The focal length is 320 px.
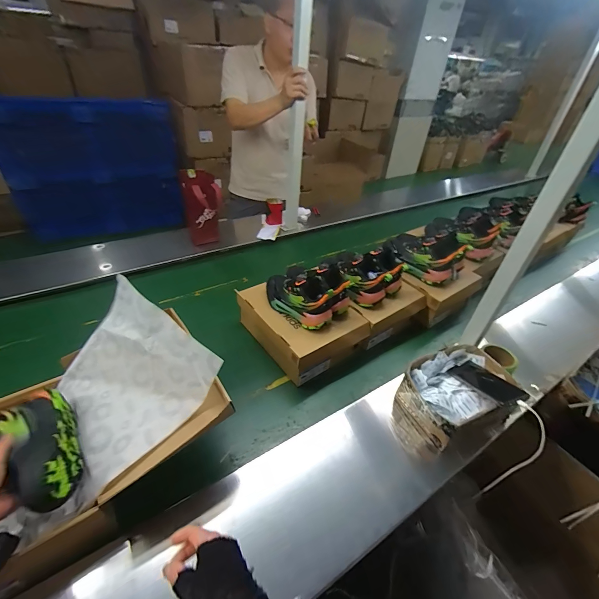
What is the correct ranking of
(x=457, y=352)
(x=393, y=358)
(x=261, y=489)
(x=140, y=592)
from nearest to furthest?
(x=140, y=592), (x=261, y=489), (x=457, y=352), (x=393, y=358)

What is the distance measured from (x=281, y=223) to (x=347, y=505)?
3.779ft

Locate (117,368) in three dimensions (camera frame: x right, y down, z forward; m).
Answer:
(-0.359, 0.135, 0.627)

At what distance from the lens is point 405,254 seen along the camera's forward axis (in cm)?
104.2

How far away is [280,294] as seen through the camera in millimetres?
897

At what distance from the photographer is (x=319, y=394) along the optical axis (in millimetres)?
811

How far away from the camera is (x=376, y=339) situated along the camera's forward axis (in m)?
0.95

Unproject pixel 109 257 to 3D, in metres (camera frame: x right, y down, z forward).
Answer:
(-0.759, -0.169, 1.271)

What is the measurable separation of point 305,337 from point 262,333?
126 millimetres

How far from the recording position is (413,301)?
95.4 cm

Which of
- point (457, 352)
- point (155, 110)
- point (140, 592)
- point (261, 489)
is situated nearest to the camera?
point (140, 592)

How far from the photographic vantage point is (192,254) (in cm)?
124.5

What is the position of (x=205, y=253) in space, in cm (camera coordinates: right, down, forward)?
(-37.3, -18.1, 125.9)

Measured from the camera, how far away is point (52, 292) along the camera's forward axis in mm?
1048

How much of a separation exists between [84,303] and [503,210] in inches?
61.77

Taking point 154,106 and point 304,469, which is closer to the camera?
point 304,469

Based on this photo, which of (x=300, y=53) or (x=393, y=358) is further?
(x=300, y=53)

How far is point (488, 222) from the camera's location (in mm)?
1257

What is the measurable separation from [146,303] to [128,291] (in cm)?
5.0

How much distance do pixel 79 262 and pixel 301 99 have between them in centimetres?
116.4

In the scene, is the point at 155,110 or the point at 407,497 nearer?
the point at 407,497

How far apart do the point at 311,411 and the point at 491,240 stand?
89.4 centimetres

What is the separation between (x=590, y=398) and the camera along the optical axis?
82.4 cm
